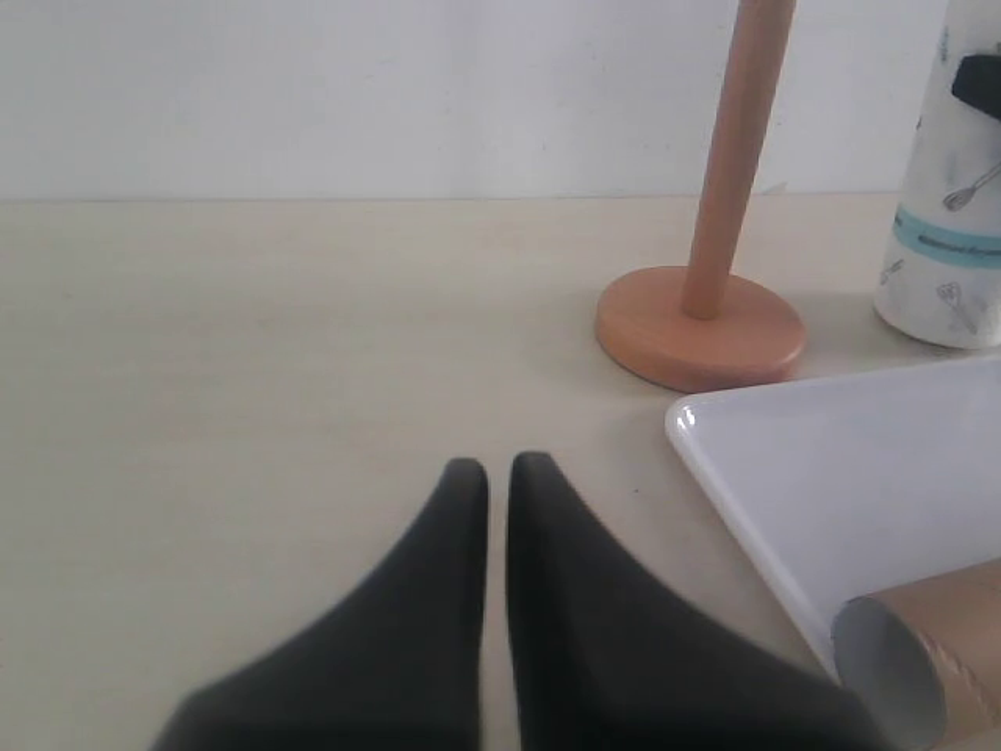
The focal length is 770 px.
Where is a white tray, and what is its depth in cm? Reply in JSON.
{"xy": [853, 484], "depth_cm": 38.4}
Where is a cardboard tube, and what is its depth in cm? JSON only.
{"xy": [915, 645], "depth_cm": 24.3}
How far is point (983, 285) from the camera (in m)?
0.460
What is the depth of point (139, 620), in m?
0.307
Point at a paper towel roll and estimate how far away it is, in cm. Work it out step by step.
Location: (940, 280)
Edge pixels: (937, 49), (937, 343)
Size in pixels = 343 − 49 = 294 px
True size ≈ 17.5 cm
Depth = focal length × true size / size in pixels = 770 × 17.5 / 294 = 45.8 cm
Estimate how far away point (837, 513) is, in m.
0.367
